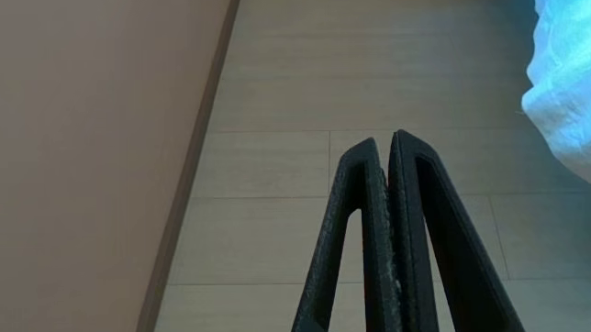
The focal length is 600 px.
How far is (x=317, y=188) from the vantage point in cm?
111.7

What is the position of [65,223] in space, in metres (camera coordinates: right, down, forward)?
(-0.251, 0.064, 0.669)

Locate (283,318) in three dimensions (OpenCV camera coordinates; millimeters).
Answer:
(-18, 235, 914)

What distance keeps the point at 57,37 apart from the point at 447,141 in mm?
782

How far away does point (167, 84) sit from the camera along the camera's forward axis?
1.042 metres

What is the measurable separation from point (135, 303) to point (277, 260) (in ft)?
0.786

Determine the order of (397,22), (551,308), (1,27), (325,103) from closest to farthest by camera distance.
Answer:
(1,27)
(551,308)
(325,103)
(397,22)

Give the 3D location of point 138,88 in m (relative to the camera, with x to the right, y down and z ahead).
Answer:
(-0.231, -0.114, 0.901)

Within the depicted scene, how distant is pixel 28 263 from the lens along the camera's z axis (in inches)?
23.22

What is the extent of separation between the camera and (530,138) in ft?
3.870

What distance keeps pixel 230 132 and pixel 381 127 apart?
313 millimetres

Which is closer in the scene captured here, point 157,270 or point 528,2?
point 157,270

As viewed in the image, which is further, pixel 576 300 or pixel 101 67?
pixel 576 300

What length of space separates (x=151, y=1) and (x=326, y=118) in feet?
1.474

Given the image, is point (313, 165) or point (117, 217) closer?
point (117, 217)

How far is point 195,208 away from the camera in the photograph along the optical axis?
3.592ft

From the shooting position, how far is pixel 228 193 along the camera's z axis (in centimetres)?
111.8

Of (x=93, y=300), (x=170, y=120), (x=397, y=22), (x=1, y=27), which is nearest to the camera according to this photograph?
(x=1, y=27)

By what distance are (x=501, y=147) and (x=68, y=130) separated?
82.2 cm

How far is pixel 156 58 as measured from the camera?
0.990 m

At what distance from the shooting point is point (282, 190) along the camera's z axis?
3.665 feet

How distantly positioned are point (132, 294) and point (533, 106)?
1.960 ft

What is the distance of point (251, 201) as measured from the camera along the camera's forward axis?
1101mm
